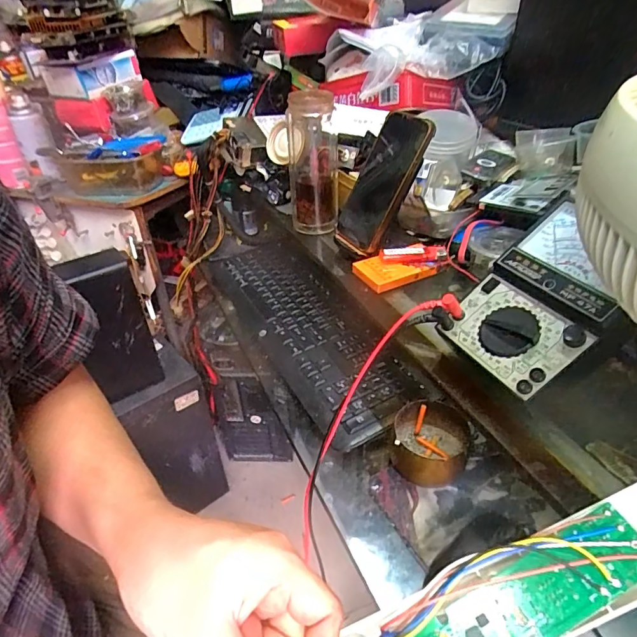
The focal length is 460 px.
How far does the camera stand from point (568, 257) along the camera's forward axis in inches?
14.87

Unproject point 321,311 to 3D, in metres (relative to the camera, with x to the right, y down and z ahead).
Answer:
(0.004, -0.010, 0.674)

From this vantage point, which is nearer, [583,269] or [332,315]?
[583,269]

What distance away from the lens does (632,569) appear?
0.23 m

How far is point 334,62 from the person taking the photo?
2.381 feet

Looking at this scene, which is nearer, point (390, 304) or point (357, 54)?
point (390, 304)

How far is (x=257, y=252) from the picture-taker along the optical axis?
0.84 metres

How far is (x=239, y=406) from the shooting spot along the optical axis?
1171 millimetres

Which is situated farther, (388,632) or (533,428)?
(533,428)

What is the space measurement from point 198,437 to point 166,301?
310 mm

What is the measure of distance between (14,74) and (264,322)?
85.9 cm

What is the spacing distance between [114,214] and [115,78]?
256 mm

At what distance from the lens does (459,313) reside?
1.312ft

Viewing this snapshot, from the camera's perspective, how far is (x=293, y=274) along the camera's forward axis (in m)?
0.76

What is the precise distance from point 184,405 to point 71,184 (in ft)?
1.57

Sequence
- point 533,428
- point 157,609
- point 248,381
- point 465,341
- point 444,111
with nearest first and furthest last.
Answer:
point 157,609 → point 533,428 → point 465,341 → point 444,111 → point 248,381

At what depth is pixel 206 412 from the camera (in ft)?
3.42

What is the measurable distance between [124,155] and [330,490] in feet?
2.07

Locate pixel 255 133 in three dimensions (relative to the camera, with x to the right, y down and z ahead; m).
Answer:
(-0.110, -0.322, 0.790)

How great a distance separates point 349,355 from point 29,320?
0.39 meters

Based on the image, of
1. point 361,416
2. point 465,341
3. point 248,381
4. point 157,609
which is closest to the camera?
point 157,609

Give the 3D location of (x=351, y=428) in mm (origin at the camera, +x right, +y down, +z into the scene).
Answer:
(37, 121, 504)

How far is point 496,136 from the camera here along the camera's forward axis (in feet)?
2.32
